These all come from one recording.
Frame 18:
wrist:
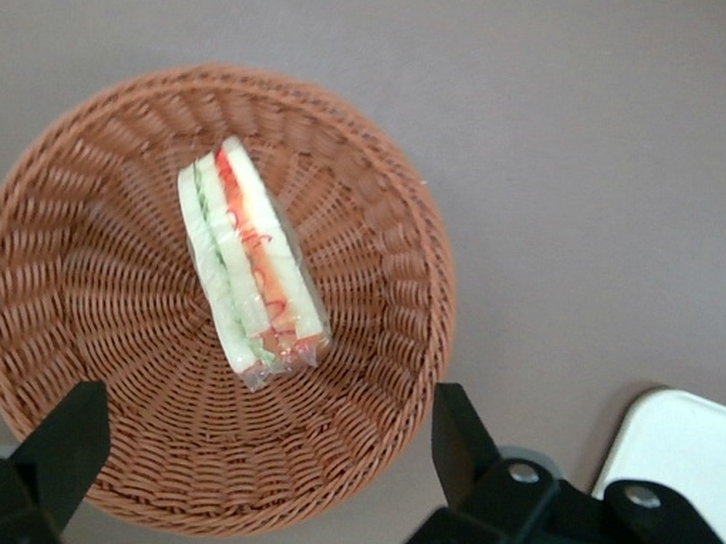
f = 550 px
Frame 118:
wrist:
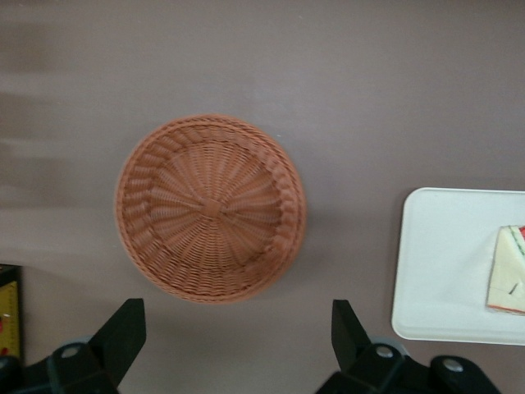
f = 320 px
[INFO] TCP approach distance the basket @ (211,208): 14 inches
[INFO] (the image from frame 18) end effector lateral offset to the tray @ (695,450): 12 inches right
